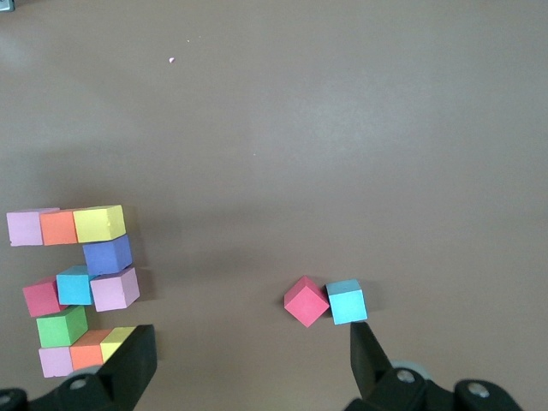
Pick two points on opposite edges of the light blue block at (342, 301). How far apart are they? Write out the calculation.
True size ≈ 6.2 cm
Edge pixels: (330, 304), (364, 298)
Size in pixels = √((364 − 330)² + (304 − 298)²) = 35 px
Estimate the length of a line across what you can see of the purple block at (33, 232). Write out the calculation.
True size ≈ 6.5 cm
Edge pixels: (33, 209), (34, 245)
Size in pixels = √((34 − 33)² + (245 − 209)²) = 36 px
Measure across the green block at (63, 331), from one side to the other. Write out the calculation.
True size ≈ 6.4 cm
Edge pixels: (59, 312), (67, 345)
Size in pixels = √((67 − 59)² + (345 − 312)²) = 34 px
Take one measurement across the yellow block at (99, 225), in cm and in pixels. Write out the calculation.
True size ≈ 6.2 cm
Edge pixels: (97, 207), (102, 241)
Size in pixels = √((102 − 97)² + (241 − 207)²) = 34 px
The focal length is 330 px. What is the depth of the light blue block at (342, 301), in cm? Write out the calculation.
Depth = focal length × true size ÷ size in pixels = 330 × 6.2 ÷ 35 = 58.5 cm
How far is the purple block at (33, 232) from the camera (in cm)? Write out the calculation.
Depth = focal length × true size ÷ size in pixels = 330 × 6.5 ÷ 36 = 59.6 cm
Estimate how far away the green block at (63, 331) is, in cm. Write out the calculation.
Depth = focal length × true size ÷ size in pixels = 330 × 6.4 ÷ 34 = 62.1 cm
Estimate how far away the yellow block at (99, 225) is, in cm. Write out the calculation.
Depth = focal length × true size ÷ size in pixels = 330 × 6.2 ÷ 34 = 60.2 cm
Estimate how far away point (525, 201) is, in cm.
62.0
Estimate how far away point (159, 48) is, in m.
0.607
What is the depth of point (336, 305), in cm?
60.5
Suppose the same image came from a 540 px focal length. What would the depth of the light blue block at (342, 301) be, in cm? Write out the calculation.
Depth = focal length × true size ÷ size in pixels = 540 × 6.2 ÷ 35 = 95.7 cm
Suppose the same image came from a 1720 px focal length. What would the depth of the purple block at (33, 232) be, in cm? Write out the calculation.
Depth = focal length × true size ÷ size in pixels = 1720 × 6.5 ÷ 36 = 310.6 cm
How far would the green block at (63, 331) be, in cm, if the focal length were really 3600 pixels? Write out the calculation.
Depth = focal length × true size ÷ size in pixels = 3600 × 6.4 ÷ 34 = 677.6 cm
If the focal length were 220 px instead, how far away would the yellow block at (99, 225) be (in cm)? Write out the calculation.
Depth = focal length × true size ÷ size in pixels = 220 × 6.2 ÷ 34 = 40.1 cm
